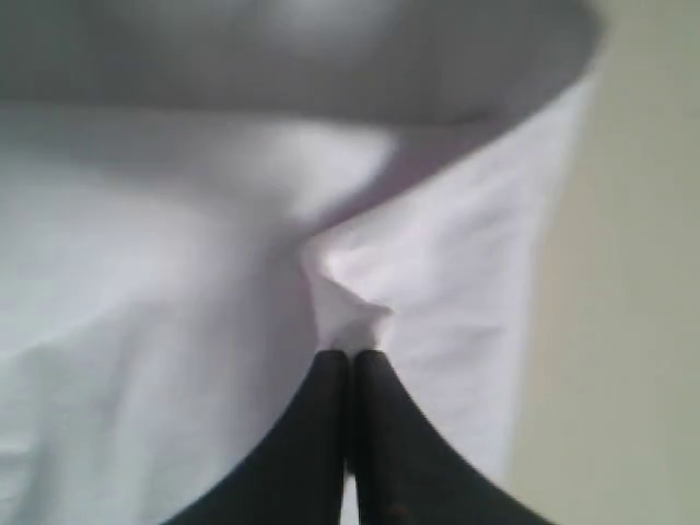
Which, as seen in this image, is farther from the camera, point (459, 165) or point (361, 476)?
point (459, 165)

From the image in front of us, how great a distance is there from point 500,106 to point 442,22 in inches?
1.33

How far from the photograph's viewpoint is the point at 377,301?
172 millimetres

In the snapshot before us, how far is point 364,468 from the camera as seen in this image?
3.55 inches

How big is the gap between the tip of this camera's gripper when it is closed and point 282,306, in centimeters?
5.2

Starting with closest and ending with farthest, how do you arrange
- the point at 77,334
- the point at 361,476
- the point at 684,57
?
the point at 361,476, the point at 77,334, the point at 684,57

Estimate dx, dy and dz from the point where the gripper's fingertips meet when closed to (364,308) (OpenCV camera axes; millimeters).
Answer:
(6, -11, 50)

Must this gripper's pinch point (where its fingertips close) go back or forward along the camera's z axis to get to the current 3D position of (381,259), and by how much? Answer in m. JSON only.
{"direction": "forward", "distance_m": 0.050}

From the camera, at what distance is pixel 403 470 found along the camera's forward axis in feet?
0.24

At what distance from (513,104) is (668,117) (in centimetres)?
6.6

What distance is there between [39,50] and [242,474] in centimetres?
12.2

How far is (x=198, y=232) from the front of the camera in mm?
158

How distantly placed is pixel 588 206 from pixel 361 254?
0.296ft

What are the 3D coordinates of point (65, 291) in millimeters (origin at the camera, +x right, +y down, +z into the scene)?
(-76, 13, 146)

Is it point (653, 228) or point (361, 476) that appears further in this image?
point (653, 228)

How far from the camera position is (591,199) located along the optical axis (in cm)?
19.7

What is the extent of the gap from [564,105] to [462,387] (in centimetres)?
10.5

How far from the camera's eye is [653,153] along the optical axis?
0.668ft

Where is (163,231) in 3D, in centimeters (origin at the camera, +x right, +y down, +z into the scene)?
(-5.3, -0.3, 15.4)

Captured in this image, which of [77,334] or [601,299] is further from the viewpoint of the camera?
[601,299]

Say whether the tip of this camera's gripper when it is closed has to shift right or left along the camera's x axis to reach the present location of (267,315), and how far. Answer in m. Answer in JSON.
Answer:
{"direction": "left", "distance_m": 0.024}

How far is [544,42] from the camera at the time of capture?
0.612 feet

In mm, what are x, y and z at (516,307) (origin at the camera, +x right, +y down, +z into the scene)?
(59, 23, 190)

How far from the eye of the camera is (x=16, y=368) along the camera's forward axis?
14.5cm

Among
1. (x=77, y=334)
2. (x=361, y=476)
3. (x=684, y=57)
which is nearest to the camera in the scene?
(x=361, y=476)

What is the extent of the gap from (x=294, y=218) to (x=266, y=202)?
0.033 feet

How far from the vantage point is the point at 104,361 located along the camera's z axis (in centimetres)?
15.3
